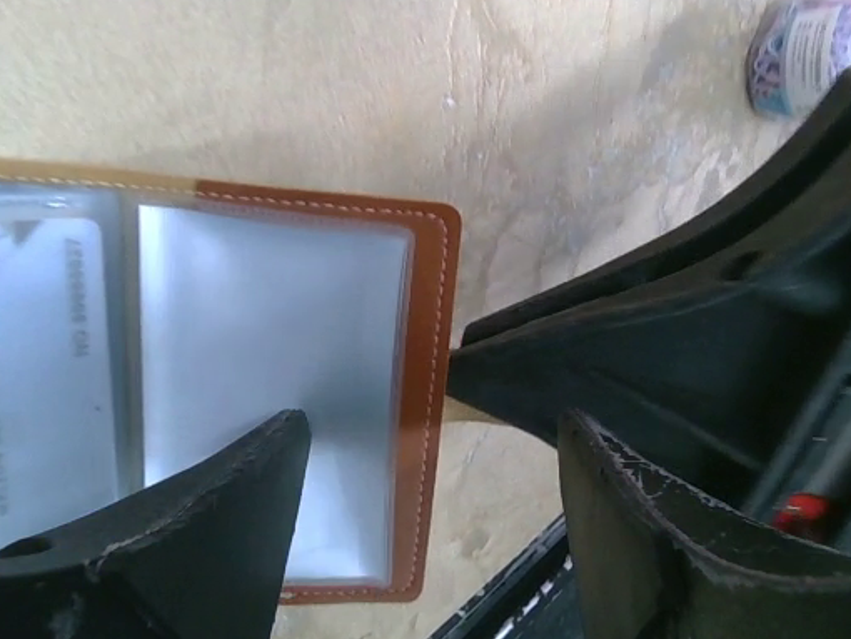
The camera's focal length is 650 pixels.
**Question:** In this photo, is the card holder seen at [122, 321] on the right or the left side of the gripper?
**Answer:** left

**Question:** Which lateral direction decreases the gripper's distance from the half-out VIP card seen at [19, 387]?
**Answer:** left

